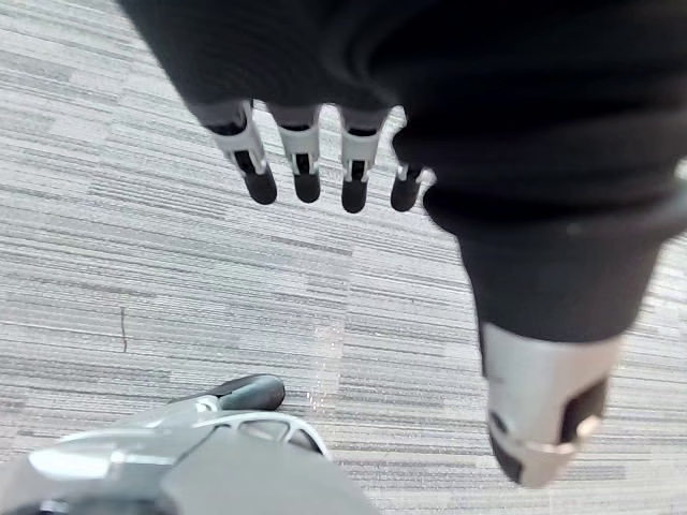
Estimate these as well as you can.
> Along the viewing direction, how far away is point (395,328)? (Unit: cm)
58.7 cm
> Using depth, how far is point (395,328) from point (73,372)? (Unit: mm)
489 mm
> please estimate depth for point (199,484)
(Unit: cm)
18.4 cm
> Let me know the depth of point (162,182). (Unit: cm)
53.5 cm
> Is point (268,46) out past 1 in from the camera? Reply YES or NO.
YES
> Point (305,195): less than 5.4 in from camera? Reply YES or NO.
NO
